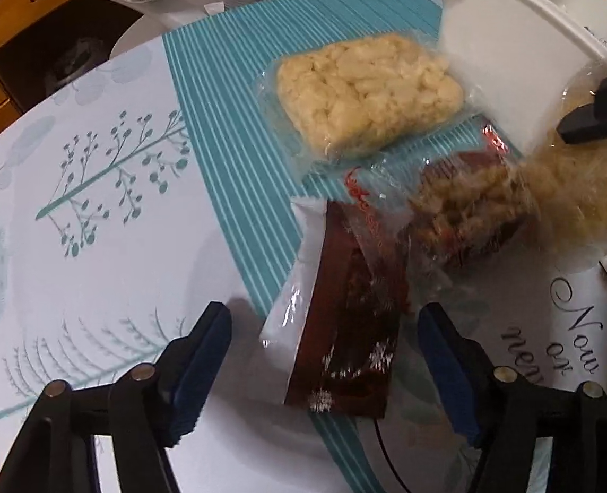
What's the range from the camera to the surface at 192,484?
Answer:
Around 10.3 cm
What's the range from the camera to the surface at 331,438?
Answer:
Around 11.1 cm
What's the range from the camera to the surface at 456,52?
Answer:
Around 14.6 cm
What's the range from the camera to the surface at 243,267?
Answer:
Around 13.5 cm
